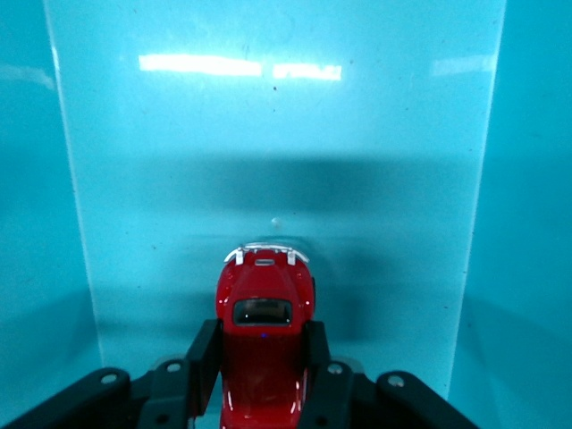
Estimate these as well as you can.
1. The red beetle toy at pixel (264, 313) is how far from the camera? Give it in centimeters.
about 15.0cm
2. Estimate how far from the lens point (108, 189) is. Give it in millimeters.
about 185mm
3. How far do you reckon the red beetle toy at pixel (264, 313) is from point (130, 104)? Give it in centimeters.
about 12.4cm
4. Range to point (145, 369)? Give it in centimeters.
about 21.5cm
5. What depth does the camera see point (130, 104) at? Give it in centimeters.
about 17.5cm
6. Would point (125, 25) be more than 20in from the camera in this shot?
no
